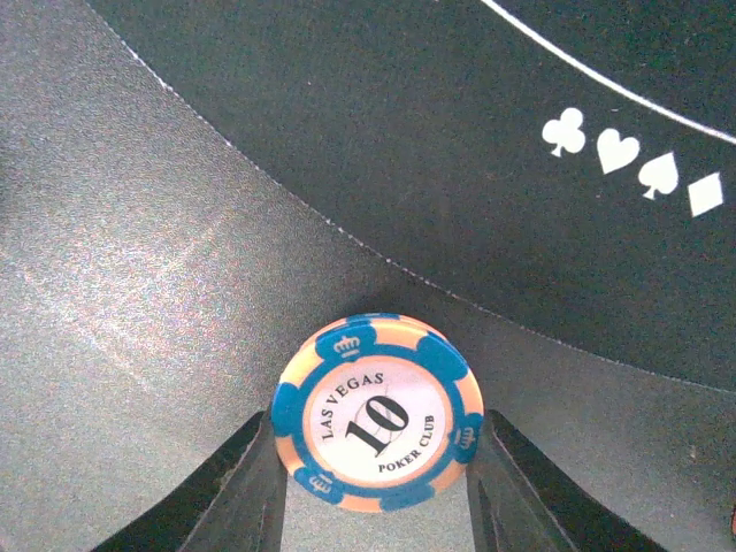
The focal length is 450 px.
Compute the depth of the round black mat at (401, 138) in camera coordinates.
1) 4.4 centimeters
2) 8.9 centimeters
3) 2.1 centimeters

2) 8.9 centimeters

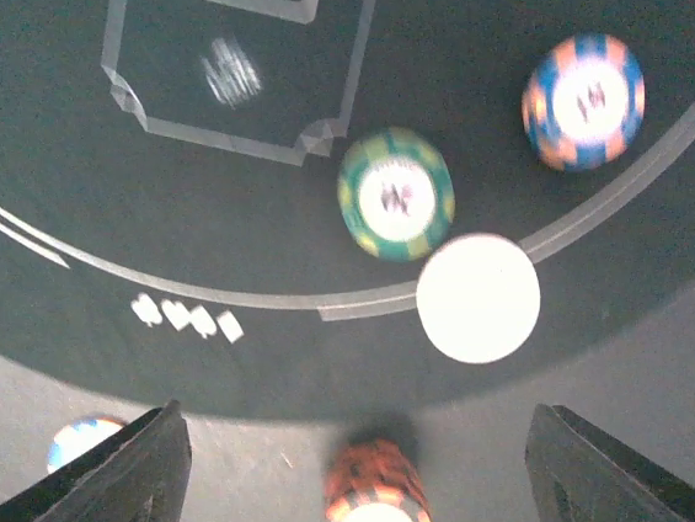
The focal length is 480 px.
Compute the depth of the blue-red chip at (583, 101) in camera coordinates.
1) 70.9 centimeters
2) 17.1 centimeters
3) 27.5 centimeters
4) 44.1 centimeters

2) 17.1 centimeters

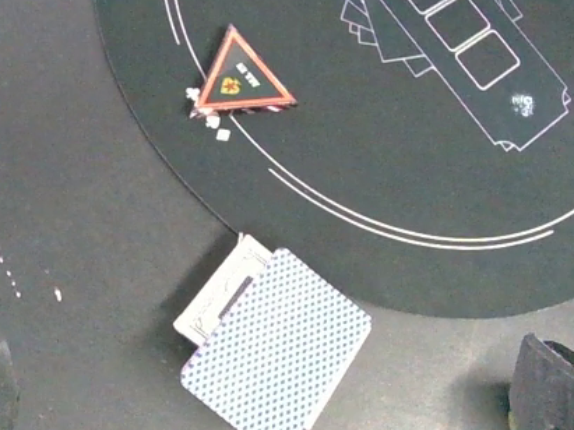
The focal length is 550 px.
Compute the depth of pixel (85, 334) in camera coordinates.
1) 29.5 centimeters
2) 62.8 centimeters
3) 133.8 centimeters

1) 29.5 centimeters

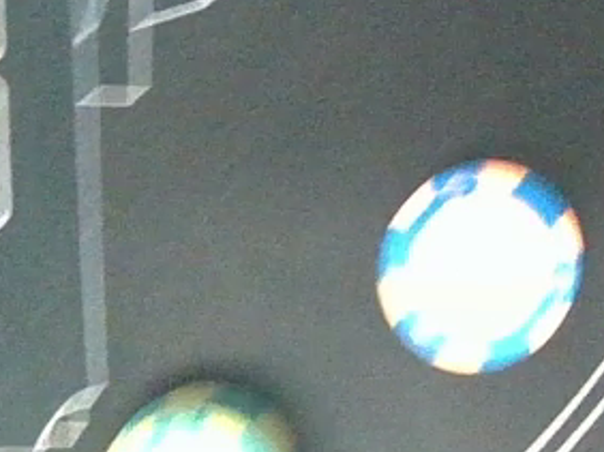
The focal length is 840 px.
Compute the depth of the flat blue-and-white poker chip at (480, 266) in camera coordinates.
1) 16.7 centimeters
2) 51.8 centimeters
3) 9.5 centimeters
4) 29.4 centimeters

1) 16.7 centimeters

